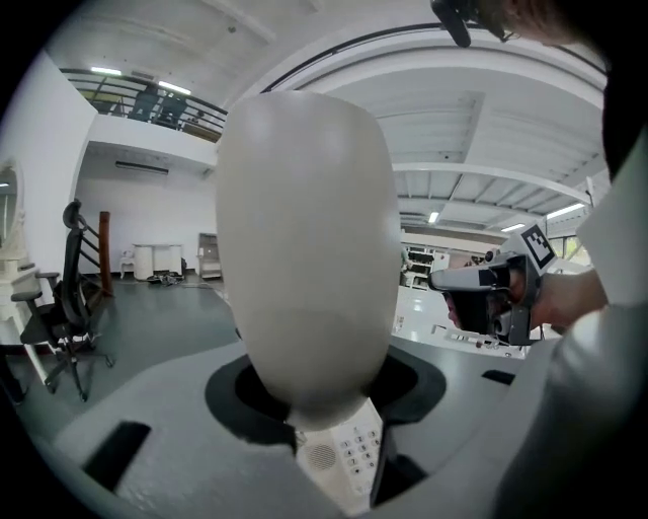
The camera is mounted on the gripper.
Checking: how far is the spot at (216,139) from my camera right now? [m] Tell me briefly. It's roughly 2.24 metres from the lens.
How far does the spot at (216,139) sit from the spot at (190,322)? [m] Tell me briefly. I get 3.37 metres.
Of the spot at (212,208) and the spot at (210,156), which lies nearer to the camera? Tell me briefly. The spot at (210,156) is closest.
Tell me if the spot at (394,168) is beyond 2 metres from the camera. No.
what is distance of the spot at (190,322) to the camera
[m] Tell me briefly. Close to 1.50 metres.
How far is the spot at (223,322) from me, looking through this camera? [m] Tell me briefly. It's about 1.70 metres away.
